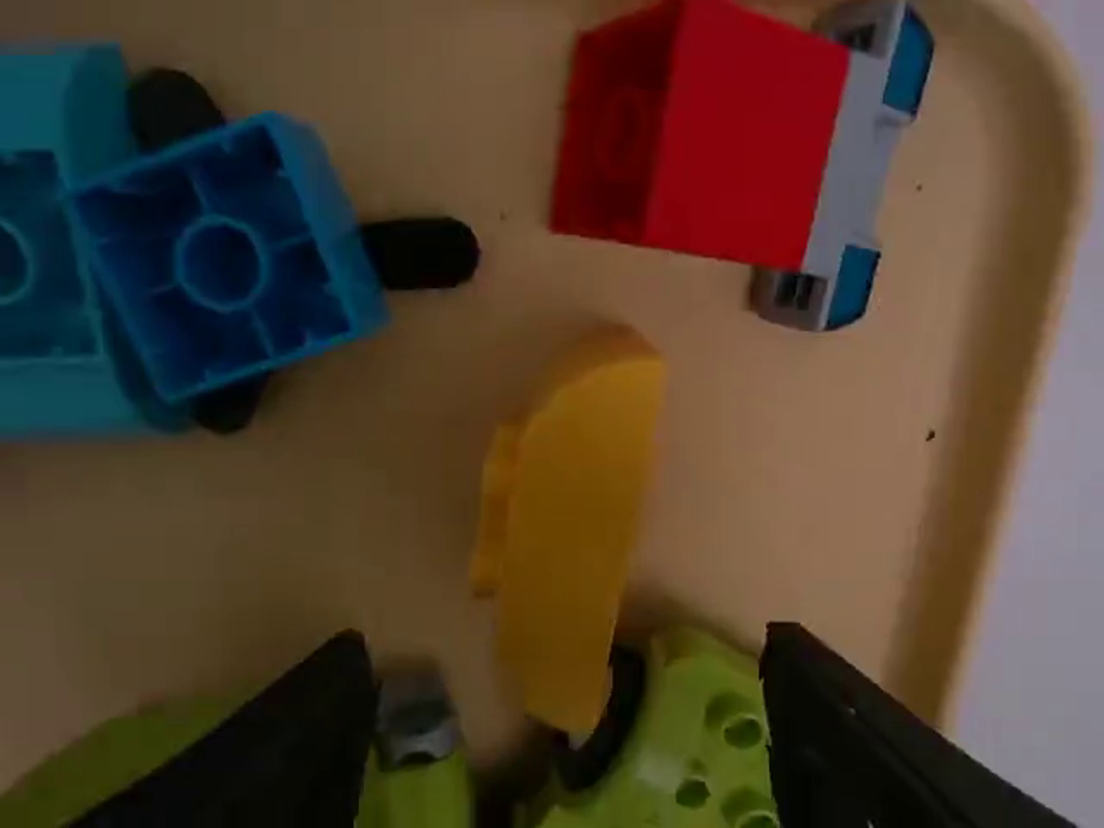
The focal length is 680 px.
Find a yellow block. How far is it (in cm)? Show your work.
Pixel: (578, 518)
Opposite edges: (480, 509), (636, 540)
Size in pixels = sqrt((636 - 480)^2 + (540 - 509)^2) = 159 px
Physical size: about 2.5 cm
Distance from the camera = focal length * physical size / size in pixels = 680 * 2.5 / 159 = 10.7 cm
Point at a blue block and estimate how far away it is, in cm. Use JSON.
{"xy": [225, 259], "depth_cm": 9.9}
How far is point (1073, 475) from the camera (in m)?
0.139
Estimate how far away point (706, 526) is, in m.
0.137
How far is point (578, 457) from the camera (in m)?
0.101
